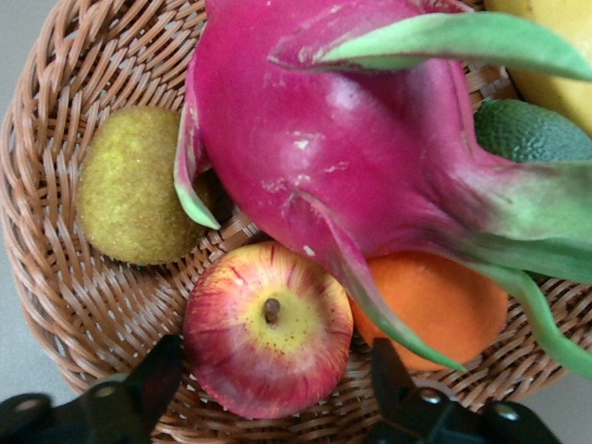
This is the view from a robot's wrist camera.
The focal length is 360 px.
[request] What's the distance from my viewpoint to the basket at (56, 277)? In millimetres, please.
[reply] 140 millimeters.
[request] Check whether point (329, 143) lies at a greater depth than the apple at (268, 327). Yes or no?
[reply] No.
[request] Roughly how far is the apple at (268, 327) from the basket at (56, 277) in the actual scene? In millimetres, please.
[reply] 86 millimeters.
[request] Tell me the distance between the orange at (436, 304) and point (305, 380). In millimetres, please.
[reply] 58 millimeters.
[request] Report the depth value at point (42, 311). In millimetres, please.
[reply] 138 millimeters.
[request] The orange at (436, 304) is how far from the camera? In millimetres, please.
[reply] 139 millimeters.
